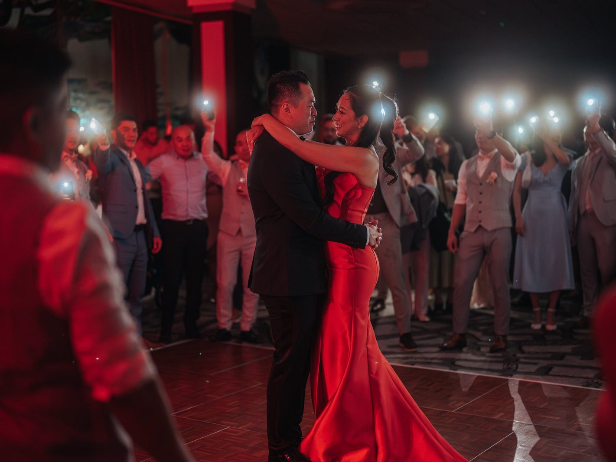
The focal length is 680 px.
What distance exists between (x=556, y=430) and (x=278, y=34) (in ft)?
29.8

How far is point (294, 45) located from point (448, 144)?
6281 mm

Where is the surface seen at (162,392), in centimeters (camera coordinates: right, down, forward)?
(-23, 26, 108)

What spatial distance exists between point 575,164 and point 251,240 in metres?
2.93

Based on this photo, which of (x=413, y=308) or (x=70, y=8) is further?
(x=70, y=8)

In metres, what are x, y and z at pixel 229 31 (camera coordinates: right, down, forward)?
(-0.87, -2.21, 7.50)

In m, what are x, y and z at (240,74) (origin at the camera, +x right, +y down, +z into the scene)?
(-0.76, -1.77, 7.66)

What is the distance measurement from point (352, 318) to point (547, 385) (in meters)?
1.85

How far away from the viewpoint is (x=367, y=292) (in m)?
2.90

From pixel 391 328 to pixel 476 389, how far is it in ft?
5.93

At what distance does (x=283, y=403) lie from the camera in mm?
2833

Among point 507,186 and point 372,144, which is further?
point 507,186

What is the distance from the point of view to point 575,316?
6264mm

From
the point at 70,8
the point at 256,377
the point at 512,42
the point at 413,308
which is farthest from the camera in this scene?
the point at 512,42

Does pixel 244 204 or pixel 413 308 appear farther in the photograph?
pixel 413 308

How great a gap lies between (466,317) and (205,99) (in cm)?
256

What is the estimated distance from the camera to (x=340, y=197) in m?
2.94

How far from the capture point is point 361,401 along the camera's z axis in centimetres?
277

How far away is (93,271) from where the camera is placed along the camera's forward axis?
1.02 meters

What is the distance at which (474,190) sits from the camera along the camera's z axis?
5015 mm

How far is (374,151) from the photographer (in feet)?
9.81

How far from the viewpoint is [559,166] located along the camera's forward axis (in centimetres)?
566

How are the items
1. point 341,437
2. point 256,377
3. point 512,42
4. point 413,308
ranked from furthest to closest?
1. point 512,42
2. point 413,308
3. point 256,377
4. point 341,437
